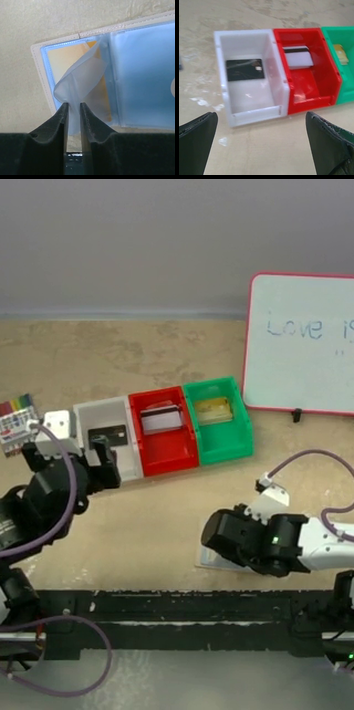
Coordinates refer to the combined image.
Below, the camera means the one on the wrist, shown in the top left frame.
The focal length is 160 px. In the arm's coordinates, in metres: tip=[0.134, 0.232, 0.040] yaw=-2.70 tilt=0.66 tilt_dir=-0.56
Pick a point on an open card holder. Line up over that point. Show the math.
Open card holder: pixel (151, 69)
Where the gripper would land: (75, 104)
Offset right in the picture ≈ 0.063 m
Offset up in the picture ≈ 0.034 m
Picture right, in the arm's axes = (cos(yaw), sin(yaw)) = (cos(-2.70), sin(-2.70)) = (-0.904, -0.427)
Picture up, in the arm's axes = (-sin(yaw), cos(yaw)) = (0.427, -0.904)
Move = offset right * picture right + offset up * picture up = 0.063 * (-0.904, -0.427) + 0.034 * (0.427, -0.904) = (-0.042, -0.058) m
Target = tip + move = (0.134, 0.232) + (-0.042, -0.058) = (0.092, 0.174) m
Distance to move = sqrt((-0.042)^2 + (-0.058)^2) = 0.072 m
Lined up before moving (within 0.02 m)? 0.072 >= 0.02, so no
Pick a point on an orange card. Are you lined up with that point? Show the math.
Orange card: pixel (64, 61)
Where the gripper would land: (75, 104)
Offset right in the picture ≈ -0.024 m
Offset up in the picture ≈ 0.036 m
Picture right, in the arm's axes = (cos(yaw), sin(yaw)) = (cos(-2.70), sin(-2.70)) = (-0.904, -0.427)
Picture up, in the arm's axes = (-sin(yaw), cos(yaw)) = (0.427, -0.904)
Move = offset right * picture right + offset up * picture up = -0.024 * (-0.904, -0.427) + 0.036 * (0.427, -0.904) = (0.037, -0.022) m
Target = tip + move = (0.134, 0.232) + (0.037, -0.022) = (0.171, 0.210) m
Distance to move = sqrt(0.037^2 + (-0.022)^2) = 0.043 m
Lined up (within 0.02 m)? 0.043 >= 0.02, so no
